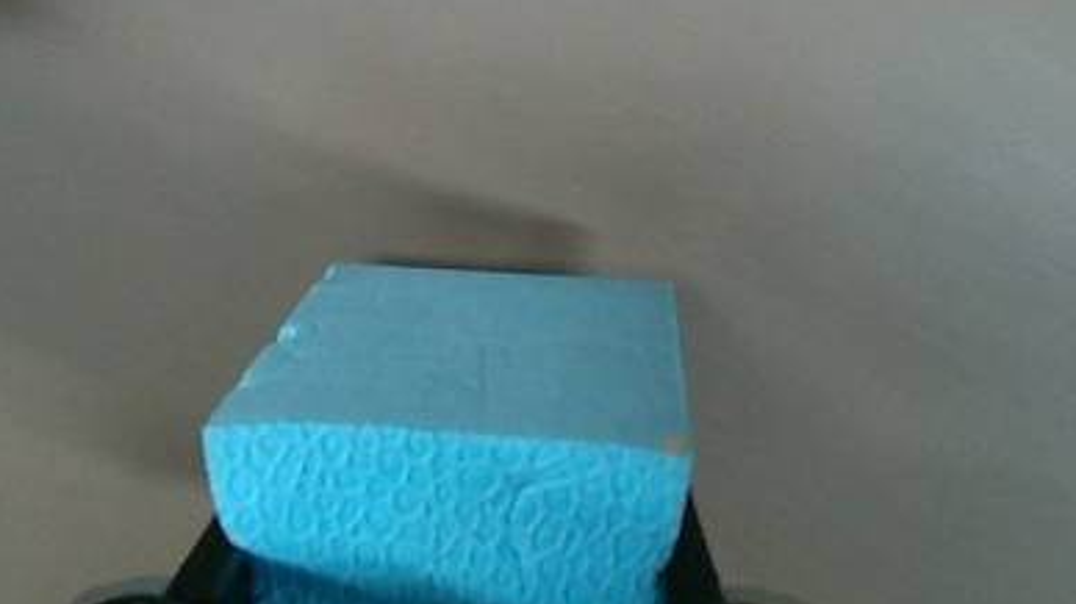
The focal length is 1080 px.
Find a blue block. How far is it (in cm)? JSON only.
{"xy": [450, 464], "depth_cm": 12.4}
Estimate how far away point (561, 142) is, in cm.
20.2
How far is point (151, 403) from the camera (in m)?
0.21
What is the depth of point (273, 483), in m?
0.13
